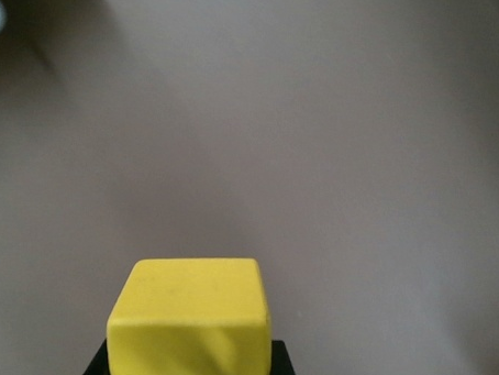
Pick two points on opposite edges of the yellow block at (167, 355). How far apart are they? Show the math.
Physical span ≈ 5.0 cm
Edges: (109, 356), (271, 354)
Span in pixels = √((271 - 109)² + (356 - 354)²) = 162 px
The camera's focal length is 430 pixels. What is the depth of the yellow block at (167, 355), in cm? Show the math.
Depth = focal length · physical span / span in pixels = 430 · 5.0 / 162 = 13.3 cm
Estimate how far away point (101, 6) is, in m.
0.458
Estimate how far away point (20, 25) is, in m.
0.463
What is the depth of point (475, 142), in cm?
48.4
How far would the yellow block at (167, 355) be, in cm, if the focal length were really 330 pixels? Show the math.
Depth = focal length · physical span / span in pixels = 330 · 5.0 / 162 = 10.2 cm
